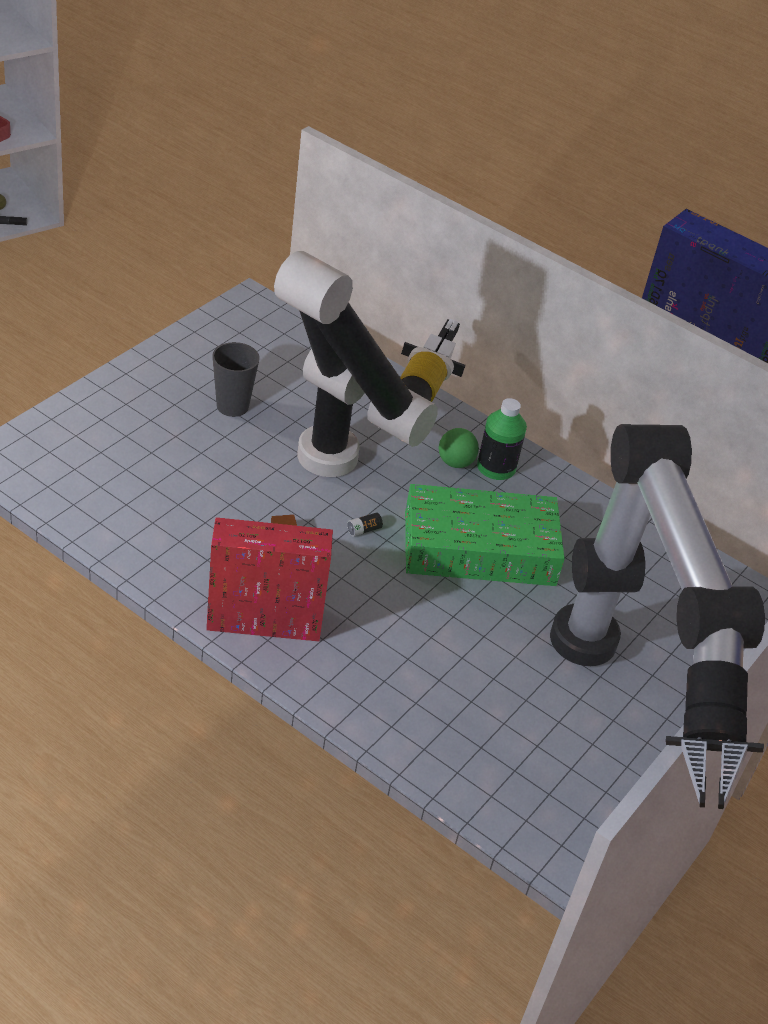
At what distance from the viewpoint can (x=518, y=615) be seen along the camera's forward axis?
2.21 metres

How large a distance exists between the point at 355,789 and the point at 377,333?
871 millimetres

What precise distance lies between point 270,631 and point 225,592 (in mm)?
101

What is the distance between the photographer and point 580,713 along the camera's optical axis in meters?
2.08

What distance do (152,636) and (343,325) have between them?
1073mm

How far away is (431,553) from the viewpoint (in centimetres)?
221.0

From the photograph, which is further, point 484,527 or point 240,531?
point 484,527

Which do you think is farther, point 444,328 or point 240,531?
point 444,328

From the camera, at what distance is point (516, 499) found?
2300mm

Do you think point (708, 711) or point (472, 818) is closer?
point (708, 711)

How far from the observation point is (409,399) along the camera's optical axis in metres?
2.28

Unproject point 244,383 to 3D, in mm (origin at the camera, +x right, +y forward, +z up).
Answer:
(-230, 2399, 212)

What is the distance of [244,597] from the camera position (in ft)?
6.75

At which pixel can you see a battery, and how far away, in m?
(365,524), 2.275 m

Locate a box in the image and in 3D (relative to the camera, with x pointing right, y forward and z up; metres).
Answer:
[483,535], at (0.153, 2.232, -0.036)

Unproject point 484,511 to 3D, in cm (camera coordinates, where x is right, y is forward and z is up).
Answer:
(15.7, 227.1, 0.1)

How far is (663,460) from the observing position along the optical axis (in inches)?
73.38

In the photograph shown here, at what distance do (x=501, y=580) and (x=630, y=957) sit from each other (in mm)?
790

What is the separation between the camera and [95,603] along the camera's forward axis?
300.0 centimetres
